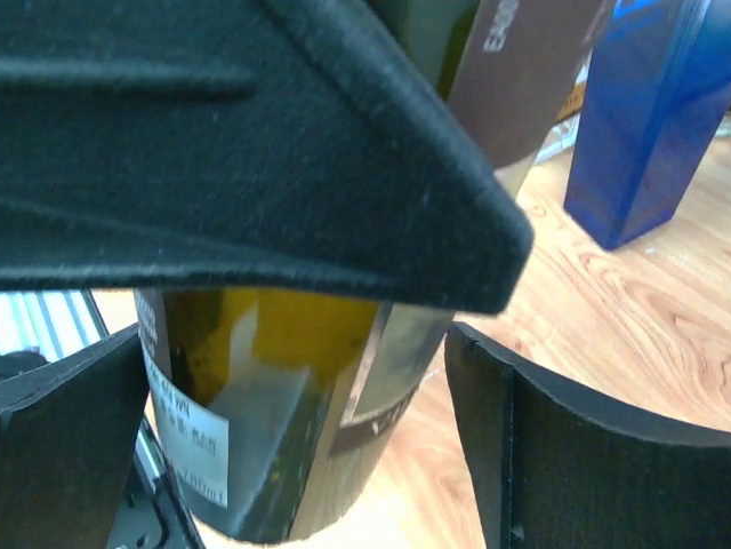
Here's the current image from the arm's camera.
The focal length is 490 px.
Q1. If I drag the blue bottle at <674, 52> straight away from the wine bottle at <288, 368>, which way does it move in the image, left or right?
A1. Right

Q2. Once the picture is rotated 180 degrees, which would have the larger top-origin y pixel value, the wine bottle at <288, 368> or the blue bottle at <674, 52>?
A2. The blue bottle

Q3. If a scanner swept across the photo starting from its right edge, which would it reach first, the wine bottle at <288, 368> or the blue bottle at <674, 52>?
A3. The blue bottle

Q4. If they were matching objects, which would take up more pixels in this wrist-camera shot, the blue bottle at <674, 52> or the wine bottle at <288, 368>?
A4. The wine bottle

